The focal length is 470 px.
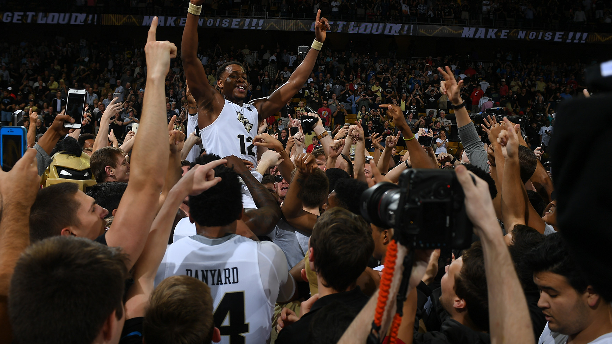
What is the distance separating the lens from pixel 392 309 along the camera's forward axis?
5.07ft

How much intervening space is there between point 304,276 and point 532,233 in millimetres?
1386

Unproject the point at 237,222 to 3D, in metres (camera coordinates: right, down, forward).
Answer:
(-0.45, 0.33, 3.13)

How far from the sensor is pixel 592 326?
1988 mm

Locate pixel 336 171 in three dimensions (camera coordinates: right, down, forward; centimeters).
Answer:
(29, -1, 439)

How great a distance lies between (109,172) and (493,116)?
389cm

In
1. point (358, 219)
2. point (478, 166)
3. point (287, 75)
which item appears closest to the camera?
point (358, 219)

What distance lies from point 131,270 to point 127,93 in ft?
61.2

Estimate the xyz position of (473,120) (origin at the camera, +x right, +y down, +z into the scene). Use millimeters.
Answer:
(4661, -1426, 13058)

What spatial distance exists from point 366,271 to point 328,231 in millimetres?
614

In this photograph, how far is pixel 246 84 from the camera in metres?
5.36

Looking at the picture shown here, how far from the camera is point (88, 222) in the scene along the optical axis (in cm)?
233

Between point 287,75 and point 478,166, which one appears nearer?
point 478,166

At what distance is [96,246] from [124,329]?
1.73 feet

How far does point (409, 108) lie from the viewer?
796 inches

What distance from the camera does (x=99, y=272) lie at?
1572mm

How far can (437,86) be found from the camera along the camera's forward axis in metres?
20.6

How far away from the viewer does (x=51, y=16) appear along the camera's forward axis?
2243 cm

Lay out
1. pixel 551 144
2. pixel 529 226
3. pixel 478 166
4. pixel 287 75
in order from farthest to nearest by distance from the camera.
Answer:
pixel 287 75, pixel 478 166, pixel 529 226, pixel 551 144

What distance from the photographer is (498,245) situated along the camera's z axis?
1.53m

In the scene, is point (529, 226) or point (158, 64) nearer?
point (158, 64)

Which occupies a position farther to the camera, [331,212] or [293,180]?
[293,180]

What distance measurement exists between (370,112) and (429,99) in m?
3.78
